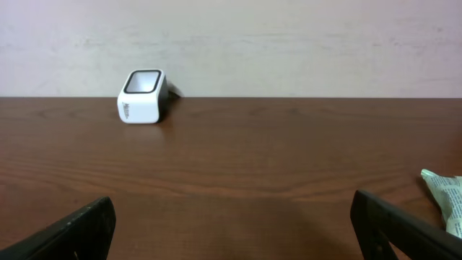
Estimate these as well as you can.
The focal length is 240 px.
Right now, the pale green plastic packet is 0.33 metres from the gripper tips.
